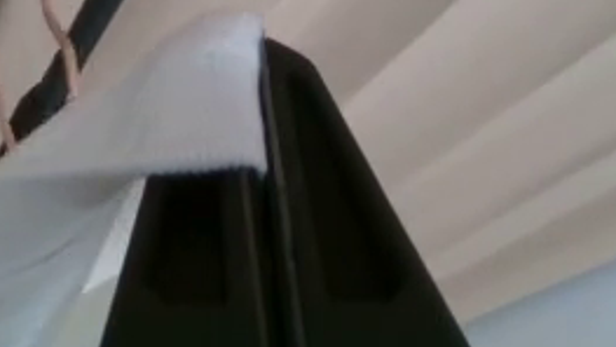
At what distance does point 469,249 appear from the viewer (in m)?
1.269

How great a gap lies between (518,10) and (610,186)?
0.447 metres

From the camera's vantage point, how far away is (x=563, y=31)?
78.2 cm

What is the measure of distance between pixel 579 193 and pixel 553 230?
0.130 metres

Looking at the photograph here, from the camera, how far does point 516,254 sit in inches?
51.17

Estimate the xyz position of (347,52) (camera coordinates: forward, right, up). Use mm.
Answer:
(798, 40, 126)

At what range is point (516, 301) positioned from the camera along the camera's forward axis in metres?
1.409

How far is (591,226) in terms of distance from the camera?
1212 mm

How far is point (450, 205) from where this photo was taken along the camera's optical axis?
1125 mm

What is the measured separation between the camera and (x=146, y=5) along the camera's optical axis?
75.9cm

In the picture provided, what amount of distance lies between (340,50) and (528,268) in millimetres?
668

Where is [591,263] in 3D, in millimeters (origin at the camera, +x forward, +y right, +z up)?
(1265, 428, -134)

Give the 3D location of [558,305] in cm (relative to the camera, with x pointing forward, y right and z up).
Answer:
(134.8, 40.3, -21.2)

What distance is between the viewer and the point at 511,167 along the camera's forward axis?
40.73 inches

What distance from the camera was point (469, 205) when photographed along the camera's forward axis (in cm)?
112.8
